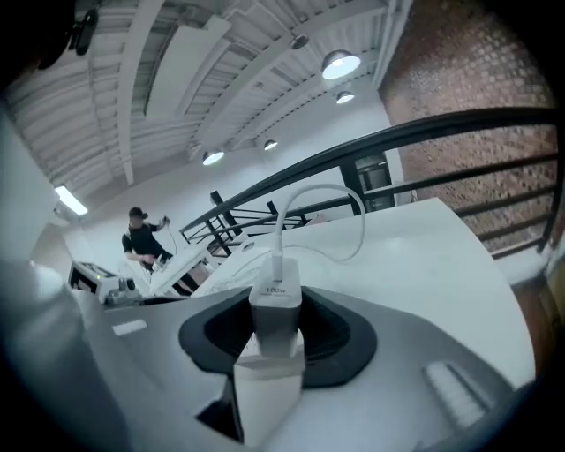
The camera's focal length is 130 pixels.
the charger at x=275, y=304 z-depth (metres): 0.08
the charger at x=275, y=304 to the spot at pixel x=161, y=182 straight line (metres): 4.64
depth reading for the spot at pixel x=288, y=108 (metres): 3.88
